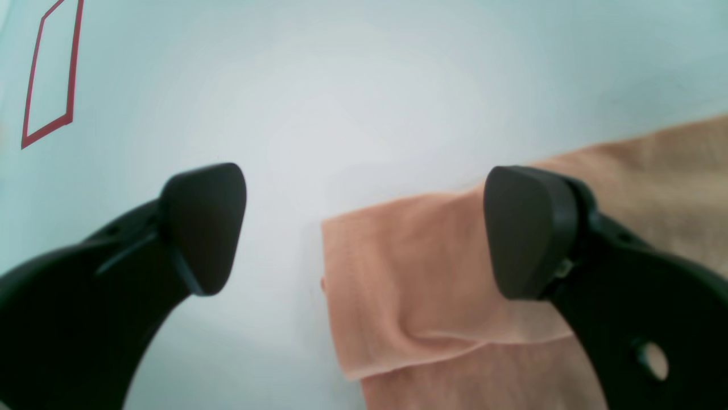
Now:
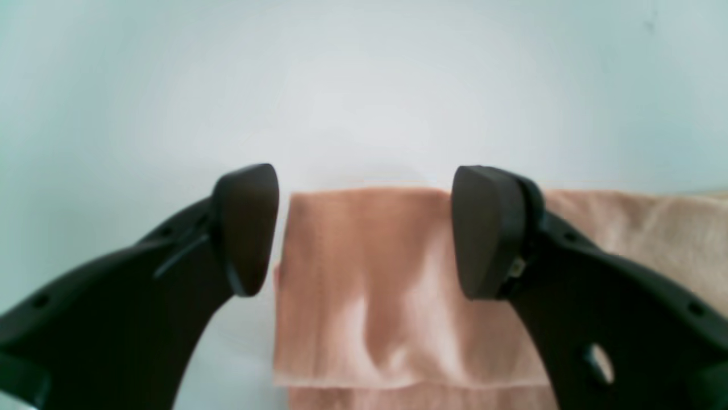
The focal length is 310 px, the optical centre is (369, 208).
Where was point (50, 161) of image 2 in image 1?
[179, 119]
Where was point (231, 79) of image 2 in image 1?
[290, 18]
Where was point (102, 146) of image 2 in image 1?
[211, 97]
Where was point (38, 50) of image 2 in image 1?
[160, 52]
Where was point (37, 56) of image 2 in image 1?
[161, 56]
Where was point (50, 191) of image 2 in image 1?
[182, 137]
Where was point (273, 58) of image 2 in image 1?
out of view
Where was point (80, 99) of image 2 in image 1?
[192, 73]
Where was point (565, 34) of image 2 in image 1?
out of view
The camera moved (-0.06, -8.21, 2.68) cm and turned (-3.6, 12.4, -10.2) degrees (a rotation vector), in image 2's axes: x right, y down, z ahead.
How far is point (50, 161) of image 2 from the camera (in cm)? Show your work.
In image 1: (179, 119)
Lens distortion: too large to triangulate
Depth ≈ 16.1 cm
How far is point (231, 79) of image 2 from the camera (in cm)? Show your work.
In image 1: (290, 18)
Lens distortion: small
Without the rotation = (290, 18) rotated by (3.6, -12.4, 10.2) degrees = (251, -44)
Shift in y = -44 - 79 = -123 px
Pixels from centre = -44 - 208 = -252 px
Depth = (focal length * move down - pixels from centre * move ahead) / shift = (310 * (-8.21) - (-252) * 2.68) / (-123) = (-2545.1 - (-675.36)) / (-123) = -1869.74 / (-123) = 15.2 cm
